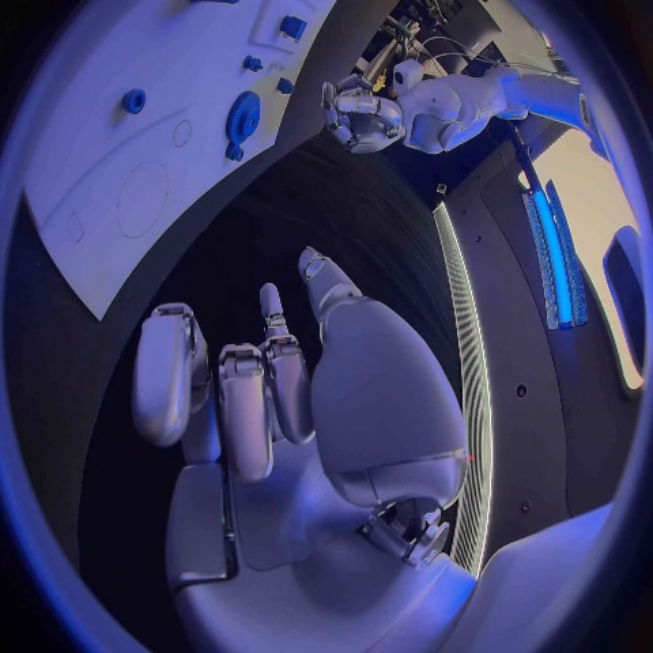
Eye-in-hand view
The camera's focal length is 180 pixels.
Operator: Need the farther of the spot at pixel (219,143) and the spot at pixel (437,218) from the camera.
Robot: the spot at pixel (437,218)
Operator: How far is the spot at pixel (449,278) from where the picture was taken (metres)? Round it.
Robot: 1.7 metres
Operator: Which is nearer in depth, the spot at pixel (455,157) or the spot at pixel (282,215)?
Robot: the spot at pixel (282,215)
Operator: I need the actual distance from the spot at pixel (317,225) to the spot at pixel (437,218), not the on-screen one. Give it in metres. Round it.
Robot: 2.4 metres
